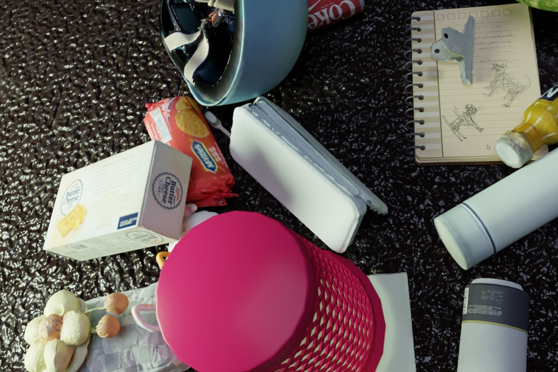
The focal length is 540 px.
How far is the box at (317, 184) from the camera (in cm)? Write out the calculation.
Opposite edges: (234, 110), (358, 227)
True size ≈ 20.8 cm
Size in pixels = √((358 − 234)² + (227 − 110)²) = 170 px
Distance from the camera = focal length × true size ÷ size in pixels = 540 × 20.8 ÷ 170 = 66.1 cm
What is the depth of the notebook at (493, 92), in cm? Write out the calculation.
Opposite edges: (474, 7), (474, 164)
True size ≈ 20.1 cm
Size in pixels = 164 − 7 = 157 px
Distance from the camera = focal length × true size ÷ size in pixels = 540 × 20.1 ÷ 157 = 69.1 cm
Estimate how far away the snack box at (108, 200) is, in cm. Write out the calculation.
Opposite edges: (51, 213), (188, 185)
True size ≈ 16.9 cm
Size in pixels = √((188 − 51)² + (213 − 185)²) = 140 px
Distance from the camera = focal length × true size ÷ size in pixels = 540 × 16.9 ÷ 140 = 65.2 cm
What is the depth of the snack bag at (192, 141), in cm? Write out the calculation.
Opposite edges: (163, 99), (217, 206)
True size ≈ 15.6 cm
Size in pixels = √((217 − 163)² + (206 − 99)²) = 120 px
Distance from the camera = focal length × true size ÷ size in pixels = 540 × 15.6 ÷ 120 = 70.2 cm
